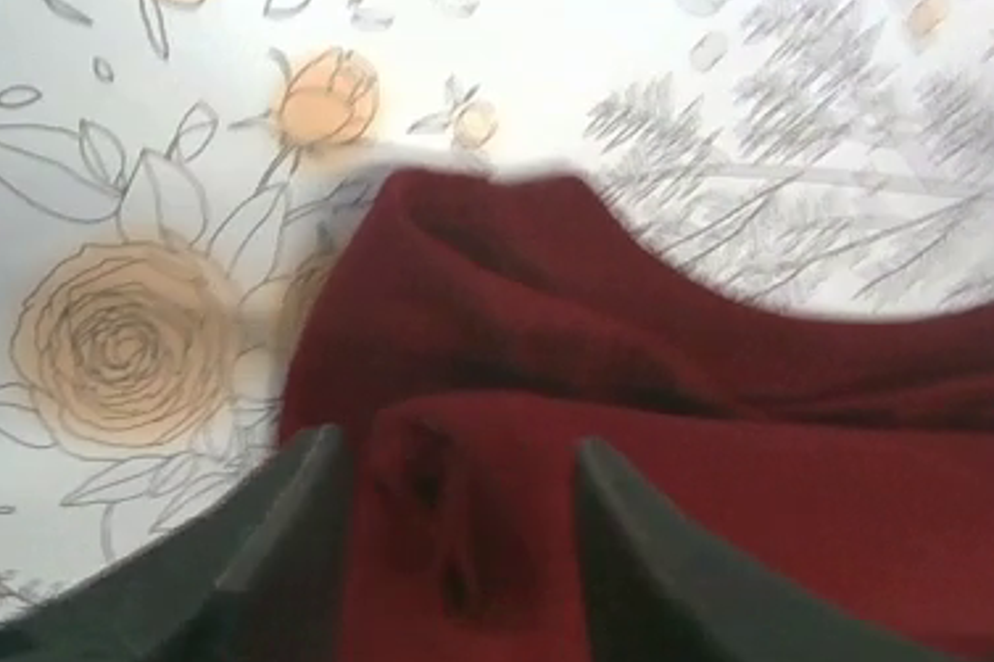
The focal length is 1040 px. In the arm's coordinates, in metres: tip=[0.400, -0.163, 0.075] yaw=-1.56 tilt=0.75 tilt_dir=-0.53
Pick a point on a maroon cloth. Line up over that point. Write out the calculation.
Maroon cloth: pixel (958, 418)
Spot straight below the gripper: (337, 369)
Offset right in the picture ~ 0.162 m
Offset up in the picture ~ -0.032 m
Picture right, in the arm's axes = (cos(yaw), sin(yaw)) = (cos(-1.56), sin(-1.56)) = (0.011, -1.000)
Picture up, in the arm's axes = (-sin(yaw), cos(yaw)) = (1.000, 0.011)
Move = offset right * picture right + offset up * picture up = 0.162 * (0.011, -1.000) + (-0.032) * (1.000, 0.011) = (-0.030, -0.162) m
New position = tip + move = (0.400, -0.163) + (-0.030, -0.162) = (0.370, -0.325) m
Distance to move = sqrt((-0.030)**2 + (-0.162)**2) = 0.165 m
Lined up already (within 0.02 m)? 0.165 >= 0.02, so no
